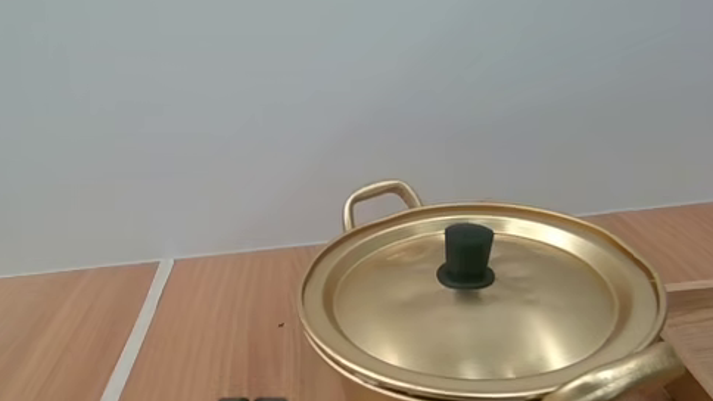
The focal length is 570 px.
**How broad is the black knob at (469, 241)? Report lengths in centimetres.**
Close to 2.0 cm.

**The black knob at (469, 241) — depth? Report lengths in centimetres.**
26.5 cm, roughly.

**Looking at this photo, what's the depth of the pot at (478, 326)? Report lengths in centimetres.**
About 25.0 cm.

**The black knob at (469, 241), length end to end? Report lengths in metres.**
Roughly 0.031 m at its longest.

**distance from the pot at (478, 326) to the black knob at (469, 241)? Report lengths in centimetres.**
Somewhere around 4.1 cm.

